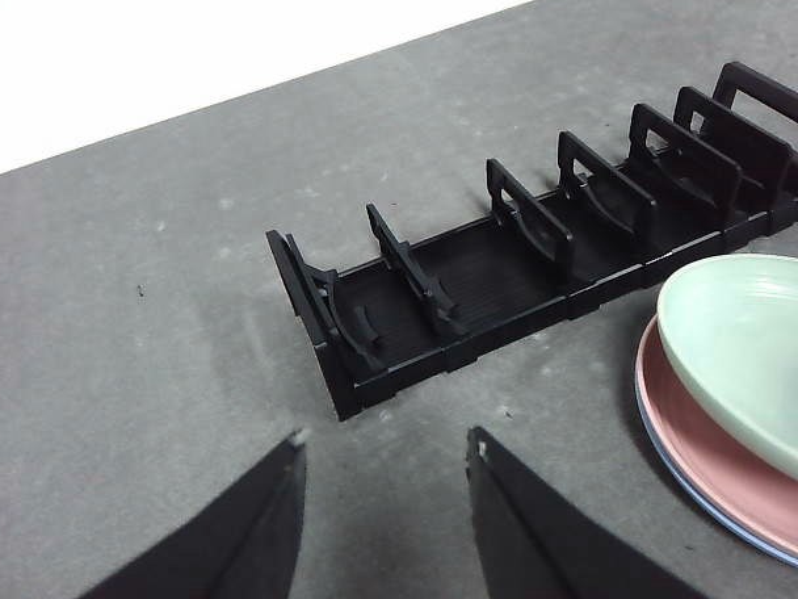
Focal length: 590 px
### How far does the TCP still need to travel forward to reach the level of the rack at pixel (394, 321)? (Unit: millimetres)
About 304 mm.

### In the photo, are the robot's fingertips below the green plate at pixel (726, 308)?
Yes.

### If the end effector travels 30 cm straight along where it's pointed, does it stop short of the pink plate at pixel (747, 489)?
No.

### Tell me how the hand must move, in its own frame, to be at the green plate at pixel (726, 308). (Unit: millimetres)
It's 218 mm right, 66 mm down and 257 mm forward in the gripper's frame.

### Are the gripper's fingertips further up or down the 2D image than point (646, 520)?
The gripper's fingertips are further up in the 2D image.

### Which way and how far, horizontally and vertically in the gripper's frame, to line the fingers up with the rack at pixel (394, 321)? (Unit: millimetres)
The in-plane displacement from the gripper axis to the rack at pixel (394, 321) amounts to 4 mm right and 94 mm down.

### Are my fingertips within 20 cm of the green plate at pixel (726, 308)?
No.

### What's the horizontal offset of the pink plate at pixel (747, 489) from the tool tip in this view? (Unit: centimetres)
It's 19.4 cm right.

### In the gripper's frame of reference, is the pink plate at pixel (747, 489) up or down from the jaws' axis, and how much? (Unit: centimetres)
For the arm to point straight at the pink plate at pixel (747, 489), its up/down shift in the end effector's frame is 13.6 cm down.

